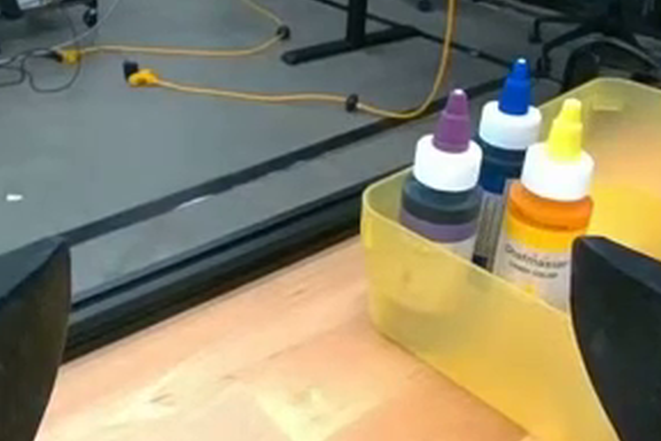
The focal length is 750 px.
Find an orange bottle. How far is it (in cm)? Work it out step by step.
Location: (549, 205)
Opposite edges: (512, 190), (590, 210)
Span in the image = √((590 − 512)² + (210 − 190)²) = 81 px
Physical span ≈ 3.1 cm
Distance from the camera = focal length × physical span ÷ span in the image = 750 × 3.1 ÷ 81 = 28.7 cm
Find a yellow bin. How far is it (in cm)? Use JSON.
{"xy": [492, 336], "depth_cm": 29.7}
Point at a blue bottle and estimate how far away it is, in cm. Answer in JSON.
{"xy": [508, 136], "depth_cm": 34.3}
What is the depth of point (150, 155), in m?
2.290
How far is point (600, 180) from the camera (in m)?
0.496
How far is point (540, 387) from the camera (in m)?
0.288
